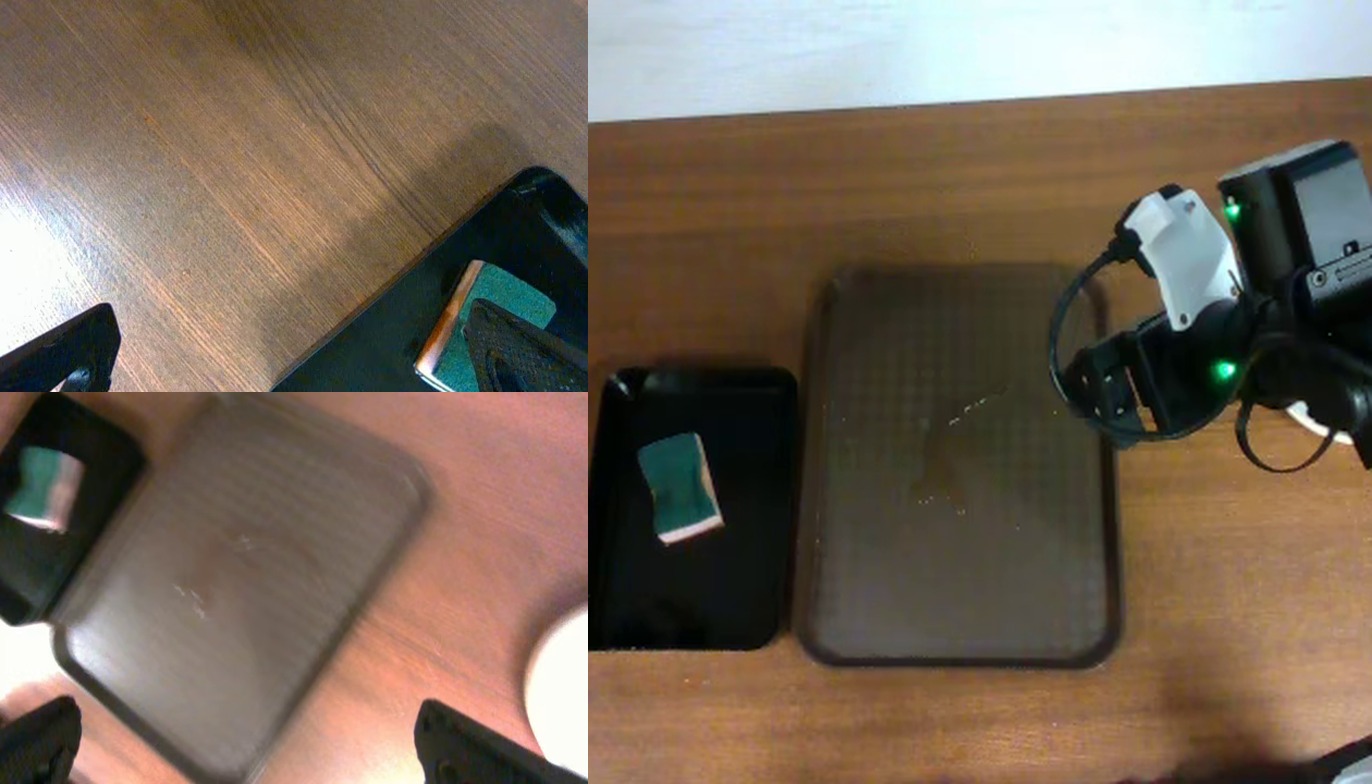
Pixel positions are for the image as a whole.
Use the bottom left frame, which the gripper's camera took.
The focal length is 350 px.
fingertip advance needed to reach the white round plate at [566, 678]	19 cm
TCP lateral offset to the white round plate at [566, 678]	29 cm to the right
